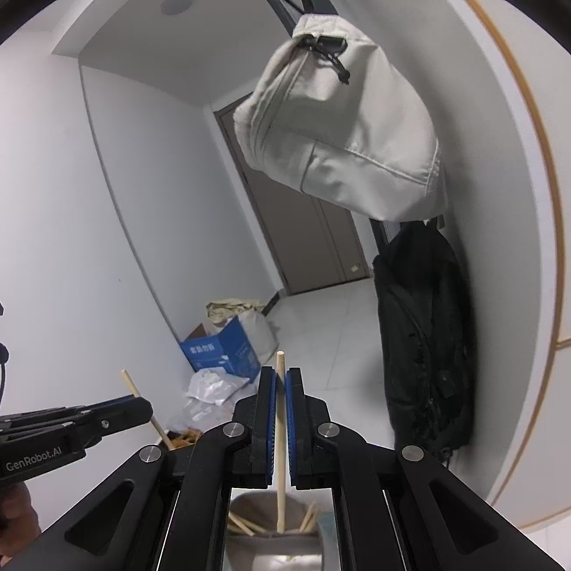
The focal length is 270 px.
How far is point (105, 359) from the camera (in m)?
0.998
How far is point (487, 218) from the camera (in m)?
0.182
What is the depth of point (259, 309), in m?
1.651
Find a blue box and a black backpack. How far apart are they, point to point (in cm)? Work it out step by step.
Blue box: at (228, 349), depth: about 136.7 cm
Black backpack: at (426, 322), depth: about 30.1 cm
Offset across the image: about 49.9 cm
Depth offset = 136.7 - 30.1 = 106.6 cm
Total distance = sqrt(offset across the image^2 + depth offset^2) = sqrt(49.9^2 + 106.6^2) = 117.7 cm
